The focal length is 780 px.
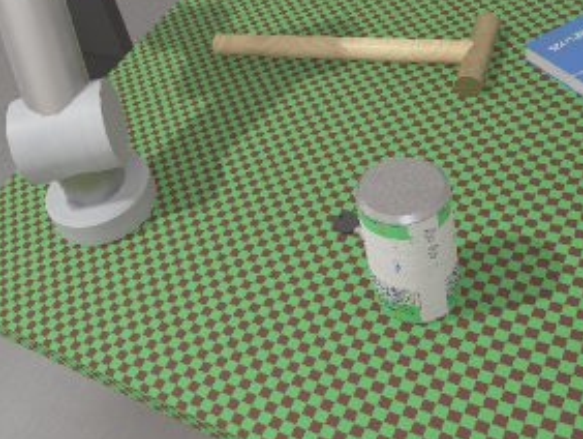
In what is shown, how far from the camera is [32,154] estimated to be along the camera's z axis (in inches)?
26.76

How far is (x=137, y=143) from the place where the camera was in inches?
33.54

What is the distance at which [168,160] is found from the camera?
32.38 inches

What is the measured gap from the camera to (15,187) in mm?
842

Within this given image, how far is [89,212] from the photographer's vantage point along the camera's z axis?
0.74 m

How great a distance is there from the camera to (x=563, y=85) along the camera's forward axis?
78.5 centimetres

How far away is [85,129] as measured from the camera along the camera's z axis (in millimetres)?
673
